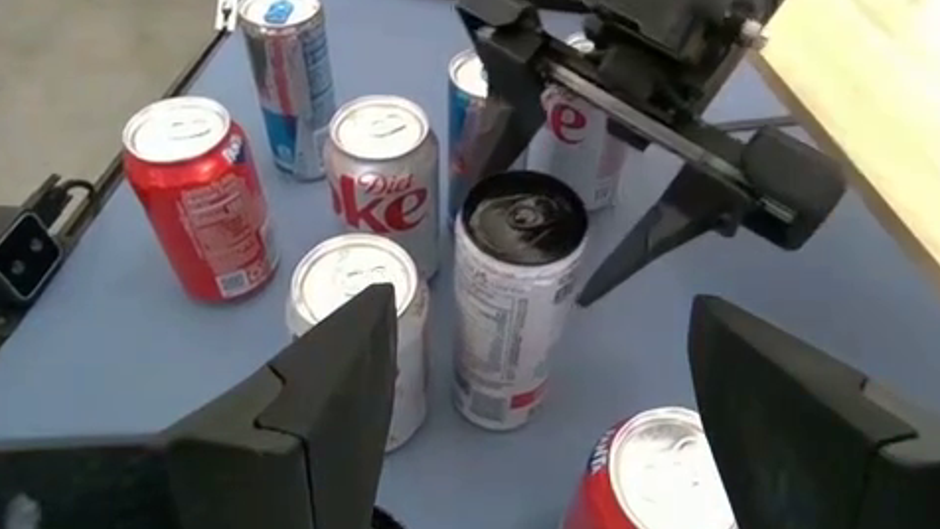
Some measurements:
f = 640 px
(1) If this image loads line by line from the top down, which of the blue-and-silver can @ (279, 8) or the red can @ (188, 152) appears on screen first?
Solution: the blue-and-silver can
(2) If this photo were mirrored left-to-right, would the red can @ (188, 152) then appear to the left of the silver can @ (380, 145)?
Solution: no
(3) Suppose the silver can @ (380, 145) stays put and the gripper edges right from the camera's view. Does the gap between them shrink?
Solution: no
